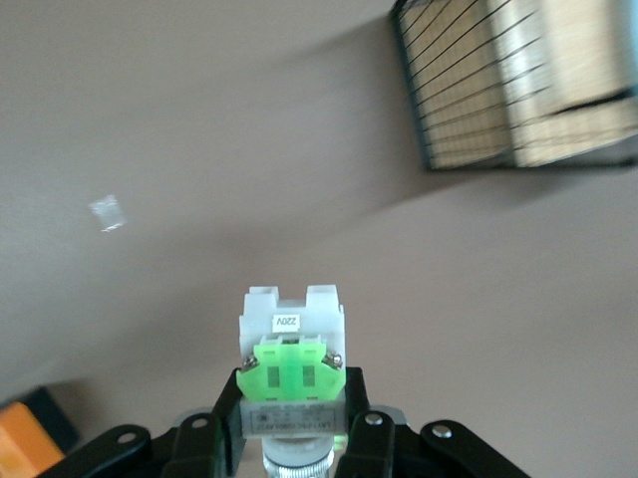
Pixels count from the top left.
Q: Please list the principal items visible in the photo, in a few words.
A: Black gripper, white and green device, small clear packet, wire-sided container, orange and black object
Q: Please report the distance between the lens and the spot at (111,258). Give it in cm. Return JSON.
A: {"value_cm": 38.4}
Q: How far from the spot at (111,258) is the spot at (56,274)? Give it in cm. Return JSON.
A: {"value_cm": 5.7}
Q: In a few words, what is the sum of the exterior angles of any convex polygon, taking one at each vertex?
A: 360 degrees
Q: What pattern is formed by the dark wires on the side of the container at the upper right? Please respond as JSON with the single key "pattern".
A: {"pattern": "grid"}
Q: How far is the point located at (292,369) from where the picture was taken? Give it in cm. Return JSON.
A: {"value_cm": 13.3}
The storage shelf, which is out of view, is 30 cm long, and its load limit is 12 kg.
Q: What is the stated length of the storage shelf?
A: The storage shelf is stated to be 30 cm long.
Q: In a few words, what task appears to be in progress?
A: Apparently handling a small device with a gripper
